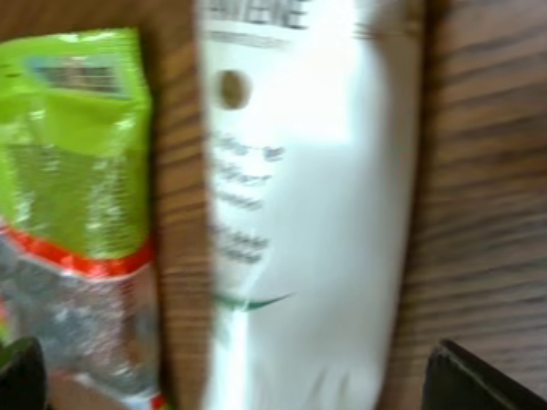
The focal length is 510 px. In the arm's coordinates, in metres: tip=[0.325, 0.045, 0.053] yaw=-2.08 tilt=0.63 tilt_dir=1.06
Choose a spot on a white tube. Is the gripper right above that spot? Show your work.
White tube: at (308, 182)
Spot straight below the gripper: (320, 276)
Gap right in the image ≈ -0.004 m
Gap up in the image ≈ 0.024 m
Image right, in the arm's axes = (cos(yaw), sin(yaw)) = (cos(-2.08), sin(-2.08)) = (-0.487, -0.873)
Image up, in the arm's axes = (-sin(yaw), cos(yaw)) = (0.873, -0.487)
Move = gap right * image right + gap up * image up = -0.004 * (-0.487, -0.873) + 0.024 * (0.873, -0.487) = (0.023, -0.008) m
Goal = tip + move = (0.325, 0.045) + (0.023, -0.008) = (0.348, 0.037) m
Distance to move = sqrt(0.023^2 + (-0.008)^2) = 0.024 m
Lined up (within 0.02 m)? 0.024 >= 0.02, so no
